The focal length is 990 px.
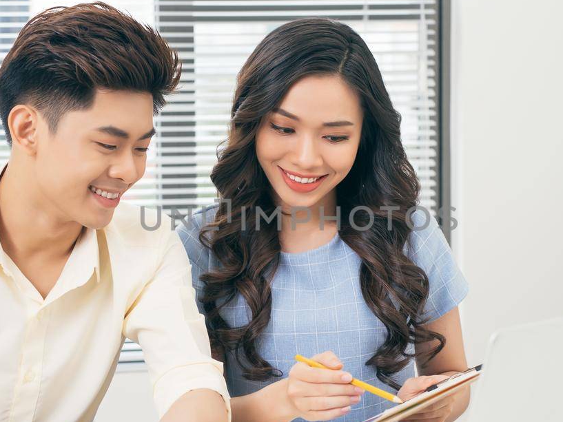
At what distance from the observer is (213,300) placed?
1.87 m

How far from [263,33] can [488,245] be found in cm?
95

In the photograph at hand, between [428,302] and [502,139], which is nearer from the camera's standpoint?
[428,302]

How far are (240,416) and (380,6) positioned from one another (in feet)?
5.67

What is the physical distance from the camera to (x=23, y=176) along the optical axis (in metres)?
1.62

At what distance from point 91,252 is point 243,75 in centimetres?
48

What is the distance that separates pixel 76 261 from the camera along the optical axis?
63.6 inches

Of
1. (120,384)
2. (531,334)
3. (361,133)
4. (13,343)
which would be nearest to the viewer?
(531,334)

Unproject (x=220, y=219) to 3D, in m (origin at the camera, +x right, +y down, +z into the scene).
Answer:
(-0.12, 0.02, 1.92)

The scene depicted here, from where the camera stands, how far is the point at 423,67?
10.1 ft

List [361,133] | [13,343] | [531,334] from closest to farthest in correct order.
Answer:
[531,334]
[13,343]
[361,133]

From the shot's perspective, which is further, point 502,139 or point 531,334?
point 502,139

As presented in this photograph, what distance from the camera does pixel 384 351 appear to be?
1885 millimetres

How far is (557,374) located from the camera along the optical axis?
1025 millimetres

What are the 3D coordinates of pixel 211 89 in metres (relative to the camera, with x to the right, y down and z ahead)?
(-0.21, -0.37, 3.03)

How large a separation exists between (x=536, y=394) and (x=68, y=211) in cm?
83

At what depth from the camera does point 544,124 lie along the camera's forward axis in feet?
9.83

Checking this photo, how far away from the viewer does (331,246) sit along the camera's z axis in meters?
1.93

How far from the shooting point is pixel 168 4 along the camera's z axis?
2.98 m

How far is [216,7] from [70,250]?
1.53m

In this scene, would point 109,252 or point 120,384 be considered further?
point 120,384

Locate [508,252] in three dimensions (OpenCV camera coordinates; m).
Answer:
(0.69, 0.13, 3.01)

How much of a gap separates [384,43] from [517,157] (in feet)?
1.78
